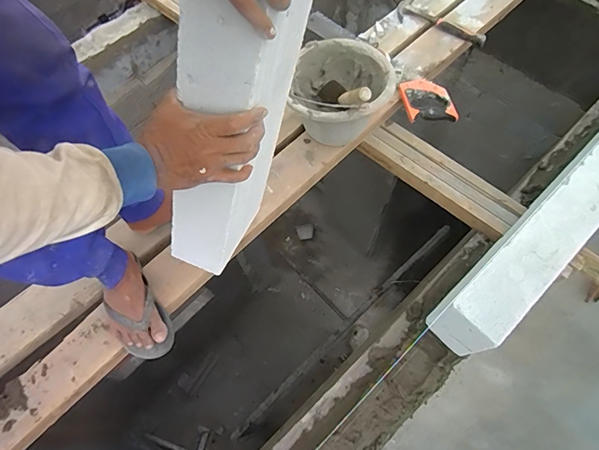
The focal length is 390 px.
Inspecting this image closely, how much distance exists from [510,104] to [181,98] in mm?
1730

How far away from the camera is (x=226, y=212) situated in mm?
592

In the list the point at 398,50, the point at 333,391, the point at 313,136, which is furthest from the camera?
the point at 398,50

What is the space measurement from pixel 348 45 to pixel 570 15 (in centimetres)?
98.3

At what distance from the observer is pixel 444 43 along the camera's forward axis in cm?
112.4

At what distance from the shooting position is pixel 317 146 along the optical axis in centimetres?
98.9

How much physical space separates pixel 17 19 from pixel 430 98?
87.6cm

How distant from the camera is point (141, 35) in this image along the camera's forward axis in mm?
1336

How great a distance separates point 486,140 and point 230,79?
1.816 metres

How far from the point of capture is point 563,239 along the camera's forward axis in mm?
730

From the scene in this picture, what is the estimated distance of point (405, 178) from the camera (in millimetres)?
1042

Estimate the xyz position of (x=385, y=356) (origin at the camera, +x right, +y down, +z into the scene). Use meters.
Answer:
(0.189, 0.289, 0.871)

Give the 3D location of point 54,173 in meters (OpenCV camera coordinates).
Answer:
(-0.227, -0.048, 0.358)

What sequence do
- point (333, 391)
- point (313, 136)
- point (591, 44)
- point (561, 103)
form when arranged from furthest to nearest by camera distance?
point (561, 103) > point (591, 44) > point (313, 136) > point (333, 391)

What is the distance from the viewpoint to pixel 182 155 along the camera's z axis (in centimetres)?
46.6

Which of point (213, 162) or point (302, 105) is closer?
point (213, 162)

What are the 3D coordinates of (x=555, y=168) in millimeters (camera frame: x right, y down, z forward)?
(673, -148, 1038)

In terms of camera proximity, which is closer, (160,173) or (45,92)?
(160,173)

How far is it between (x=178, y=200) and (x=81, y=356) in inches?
17.38

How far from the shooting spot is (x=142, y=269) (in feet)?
2.780

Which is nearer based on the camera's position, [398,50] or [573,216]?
[573,216]

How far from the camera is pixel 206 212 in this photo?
611mm

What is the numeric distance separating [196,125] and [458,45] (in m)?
0.954
